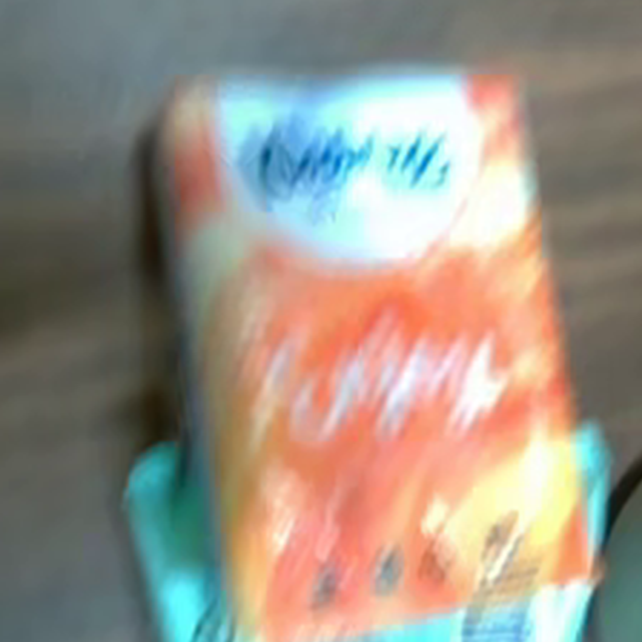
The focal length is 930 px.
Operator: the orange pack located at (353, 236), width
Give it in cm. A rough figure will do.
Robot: about 5 centimeters
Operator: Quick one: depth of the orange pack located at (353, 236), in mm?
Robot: about 119 millimeters
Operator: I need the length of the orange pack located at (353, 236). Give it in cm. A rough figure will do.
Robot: about 7 centimeters
